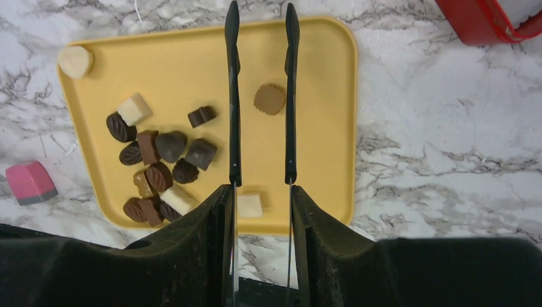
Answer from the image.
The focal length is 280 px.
**Question:** whats the distance to the chocolate at (123, 132) from the gripper fingers
[cm]
**Answer:** 22.3

**Question:** The yellow tray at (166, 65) — depth (cm)?
**Answer:** 28.0

**Question:** Looking at the image, does the yellow tray sit to the right of the end effector?
**Answer:** no

